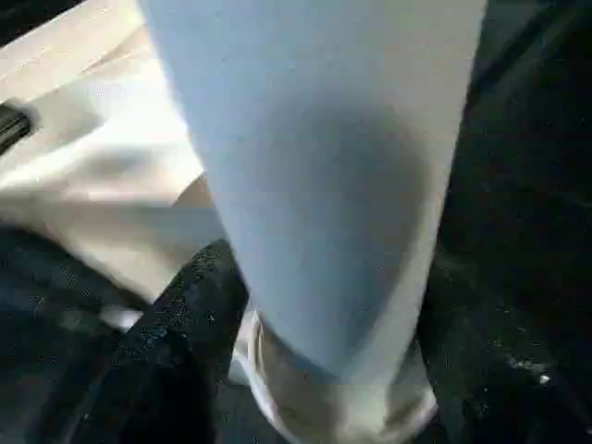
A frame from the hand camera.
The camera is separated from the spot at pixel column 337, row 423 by 0.09 m.
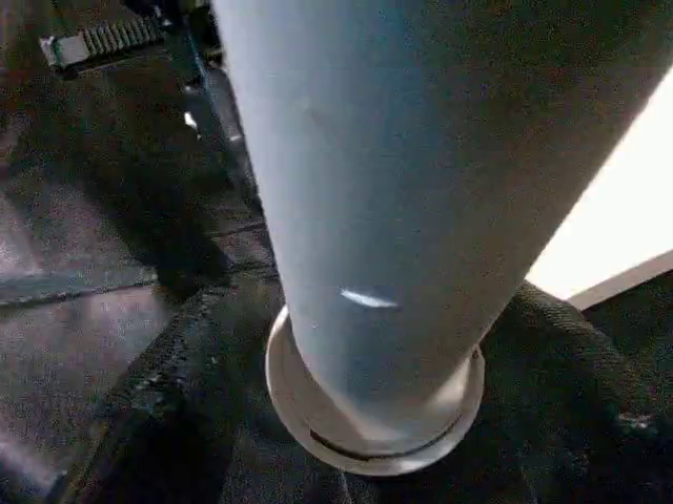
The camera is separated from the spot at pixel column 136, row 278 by 0.17 m.
